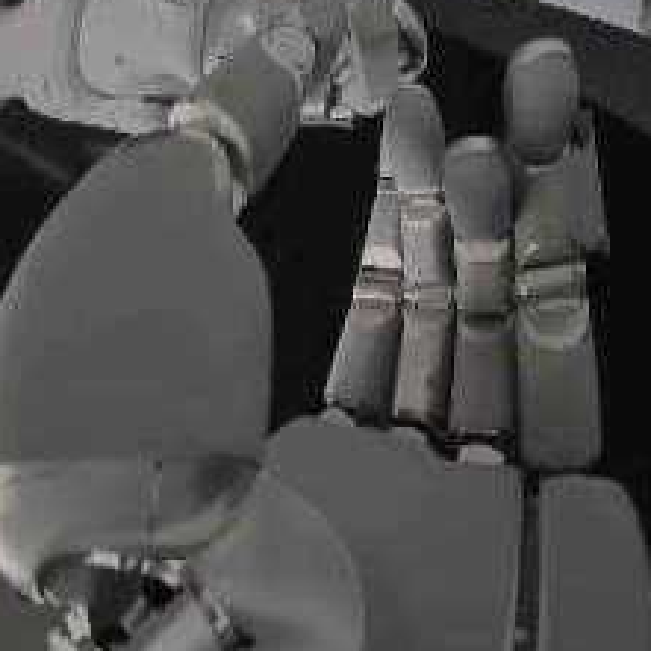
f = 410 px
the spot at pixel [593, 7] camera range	20.0 cm.
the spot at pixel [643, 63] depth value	21.0 cm.
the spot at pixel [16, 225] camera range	121.4 cm.
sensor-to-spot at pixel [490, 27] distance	38.6 cm.
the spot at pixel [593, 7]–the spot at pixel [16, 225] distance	171.3 cm.
